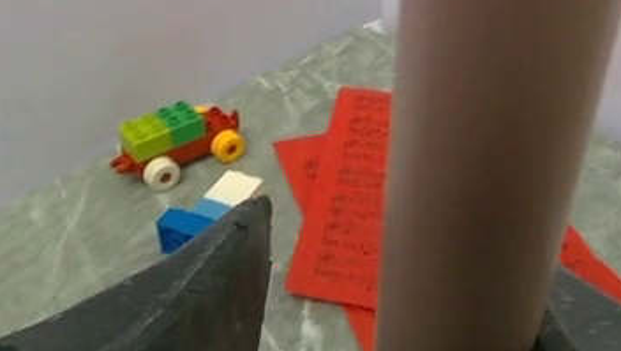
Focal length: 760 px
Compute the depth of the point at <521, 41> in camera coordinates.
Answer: approximately 67mm
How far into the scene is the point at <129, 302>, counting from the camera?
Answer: approximately 98mm
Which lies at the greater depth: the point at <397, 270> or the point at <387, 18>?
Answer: the point at <387, 18>
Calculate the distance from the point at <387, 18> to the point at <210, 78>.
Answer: approximately 256mm
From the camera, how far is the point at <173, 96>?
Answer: approximately 733mm
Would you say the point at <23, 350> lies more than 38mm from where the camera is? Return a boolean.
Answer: true
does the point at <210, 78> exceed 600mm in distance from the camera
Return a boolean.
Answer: true
